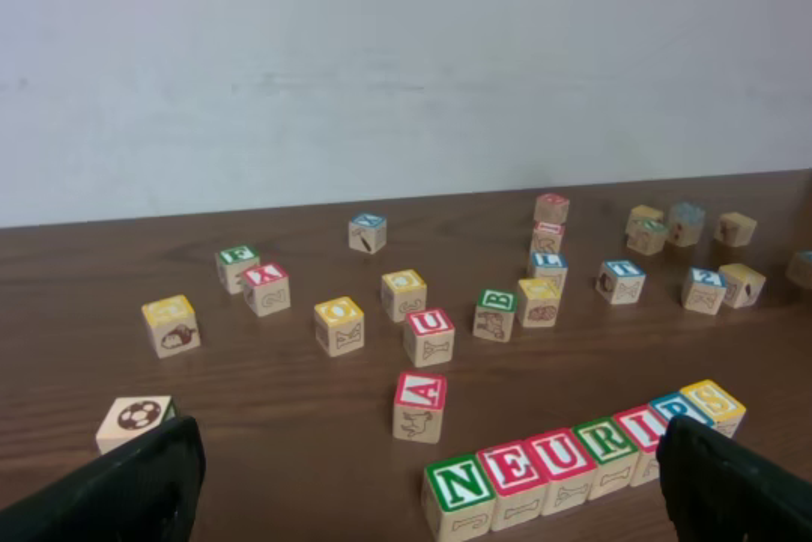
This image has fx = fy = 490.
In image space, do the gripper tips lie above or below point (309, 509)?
above

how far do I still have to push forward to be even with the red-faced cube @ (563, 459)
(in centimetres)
12.3 cm

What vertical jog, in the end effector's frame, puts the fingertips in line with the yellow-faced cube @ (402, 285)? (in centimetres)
11.7 cm down

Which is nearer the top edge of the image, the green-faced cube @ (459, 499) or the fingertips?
the fingertips

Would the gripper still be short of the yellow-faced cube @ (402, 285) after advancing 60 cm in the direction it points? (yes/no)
no

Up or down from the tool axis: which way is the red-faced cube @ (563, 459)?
down

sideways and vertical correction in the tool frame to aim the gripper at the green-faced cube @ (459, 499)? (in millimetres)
16 mm to the right and 134 mm down

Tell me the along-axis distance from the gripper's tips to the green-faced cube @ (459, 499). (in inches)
3.8 in

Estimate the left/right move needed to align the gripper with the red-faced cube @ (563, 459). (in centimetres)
7.4 cm to the right

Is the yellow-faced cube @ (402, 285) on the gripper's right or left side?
left

